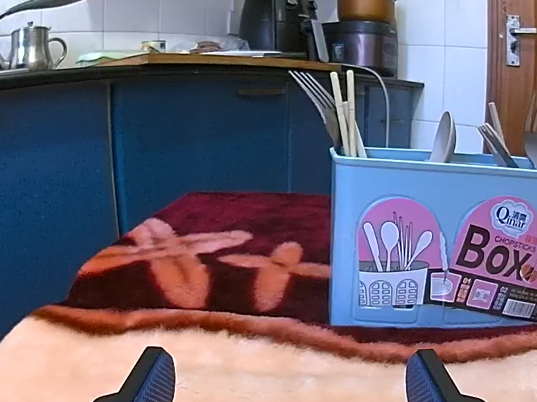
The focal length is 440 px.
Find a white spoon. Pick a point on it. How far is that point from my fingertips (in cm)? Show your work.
Where the fingertips would meet: pixel (293, 354), depth ~ 13.1 cm
White spoon: pixel (387, 227), depth ~ 25.4 cm
Ahead = object depth - fingertip depth = 25.4 - 13.1 = 12.3 cm
Right of the fingertips ~ 5.6 cm
Down from the fingertips ~ -4.3 cm
Straight-line distance = sqrt(ahead**2 + right**2 + down**2) = sqrt(12.3**2 + 5.6**2 + (-4.3)**2) = 14.2 cm
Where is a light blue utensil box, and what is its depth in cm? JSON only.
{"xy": [478, 243], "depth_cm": 25.2}
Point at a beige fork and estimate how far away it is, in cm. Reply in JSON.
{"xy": [533, 145], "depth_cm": 29.4}
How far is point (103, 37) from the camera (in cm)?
106.4
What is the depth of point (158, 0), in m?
1.168
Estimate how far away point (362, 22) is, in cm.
137.6
